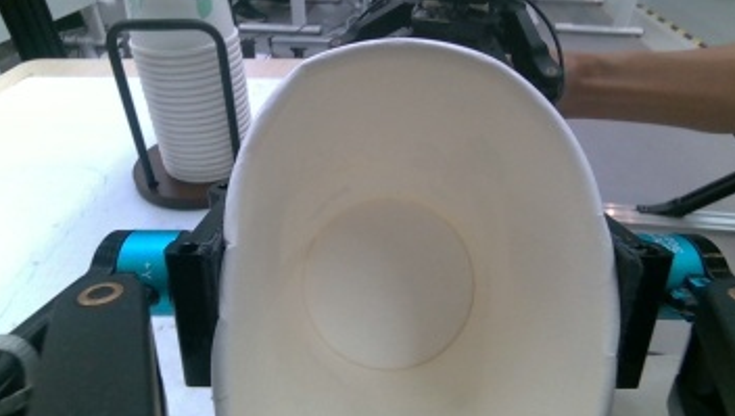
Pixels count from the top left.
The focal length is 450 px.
### Please determine how far apart the surface at (232, 63) and the surface at (299, 17) are.
2.328 meters

### Give the range difference of the surface at (704, 157) relative to the surface at (303, 111).
1.484 meters

### Please estimate how far the surface at (26, 44) lies from the surface at (704, 157).
2.114 meters

### Out of the surface at (414, 414) and the surface at (26, 44), which one is the farther away?
the surface at (26, 44)

### From the camera, how far is the surface at (278, 15)?
2.468 meters

### The surface at (299, 17) is how far from the camera?
2.418 meters

